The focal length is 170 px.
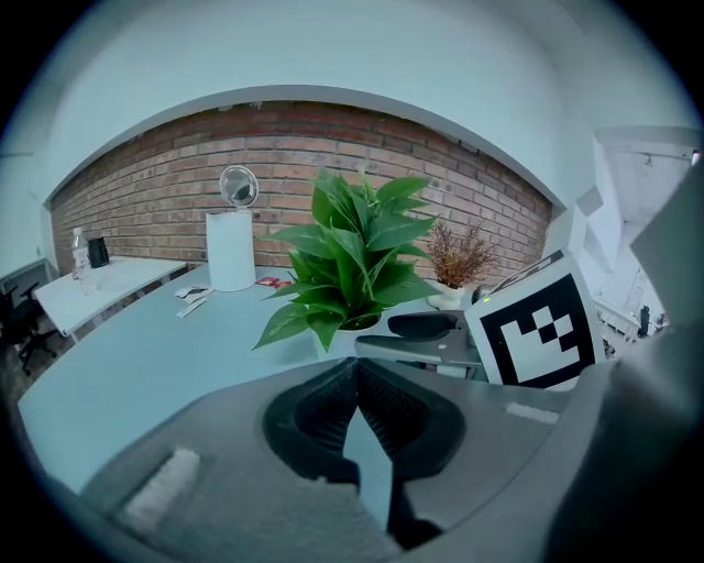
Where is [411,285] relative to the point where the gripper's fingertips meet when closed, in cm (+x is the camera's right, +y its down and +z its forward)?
(5.1, -4.7, 5.3)

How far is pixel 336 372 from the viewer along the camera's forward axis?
84 mm

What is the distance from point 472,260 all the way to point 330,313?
0.397 metres

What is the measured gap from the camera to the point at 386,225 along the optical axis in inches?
6.26

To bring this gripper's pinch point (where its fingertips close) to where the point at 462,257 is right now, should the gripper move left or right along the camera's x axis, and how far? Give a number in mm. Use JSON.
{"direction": "right", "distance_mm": 275}

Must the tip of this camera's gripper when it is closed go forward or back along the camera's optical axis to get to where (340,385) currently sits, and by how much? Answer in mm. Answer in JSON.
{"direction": "back", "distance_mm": 29}

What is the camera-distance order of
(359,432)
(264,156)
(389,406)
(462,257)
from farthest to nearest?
(264,156)
(462,257)
(359,432)
(389,406)

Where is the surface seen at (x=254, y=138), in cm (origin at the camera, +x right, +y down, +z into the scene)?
(-37.4, -53.5, 46.0)

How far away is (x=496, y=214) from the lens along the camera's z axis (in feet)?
2.261

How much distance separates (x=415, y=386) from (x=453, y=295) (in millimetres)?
445

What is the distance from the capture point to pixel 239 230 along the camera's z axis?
0.378 metres

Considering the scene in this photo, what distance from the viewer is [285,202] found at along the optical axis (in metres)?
0.567

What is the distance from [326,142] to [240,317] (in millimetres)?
636

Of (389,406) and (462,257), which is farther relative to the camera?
(462,257)

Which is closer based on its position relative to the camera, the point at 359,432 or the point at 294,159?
the point at 359,432

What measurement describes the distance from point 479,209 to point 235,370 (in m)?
1.035

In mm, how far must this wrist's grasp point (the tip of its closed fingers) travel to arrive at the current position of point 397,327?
119

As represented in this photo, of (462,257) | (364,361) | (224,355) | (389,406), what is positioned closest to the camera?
(389,406)

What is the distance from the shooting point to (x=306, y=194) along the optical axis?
567mm

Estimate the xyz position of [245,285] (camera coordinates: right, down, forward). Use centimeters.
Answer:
(-30.9, 1.9, 42.9)

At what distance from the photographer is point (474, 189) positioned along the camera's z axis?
63.2 cm

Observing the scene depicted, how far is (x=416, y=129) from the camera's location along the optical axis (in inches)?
20.41

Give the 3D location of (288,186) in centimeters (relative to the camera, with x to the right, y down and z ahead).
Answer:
(-24.1, -34.4, 54.8)

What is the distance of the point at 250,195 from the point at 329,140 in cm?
35.3

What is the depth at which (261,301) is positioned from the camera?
0.380 metres

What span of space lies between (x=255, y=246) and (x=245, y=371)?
537 millimetres

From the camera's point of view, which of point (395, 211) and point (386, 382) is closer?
point (386, 382)
